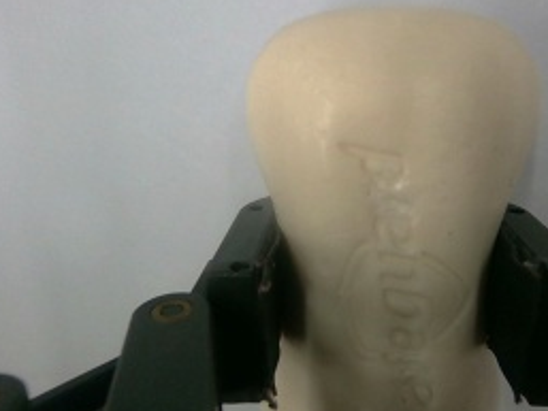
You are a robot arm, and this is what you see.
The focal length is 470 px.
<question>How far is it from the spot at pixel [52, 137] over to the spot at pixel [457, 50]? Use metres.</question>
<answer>0.103 meters</answer>
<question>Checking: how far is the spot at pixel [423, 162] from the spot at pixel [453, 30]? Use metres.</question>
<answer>0.020 meters</answer>
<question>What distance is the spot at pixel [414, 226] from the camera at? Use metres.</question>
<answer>0.063 meters</answer>
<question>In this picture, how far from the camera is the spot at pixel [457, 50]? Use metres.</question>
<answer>0.060 meters</answer>
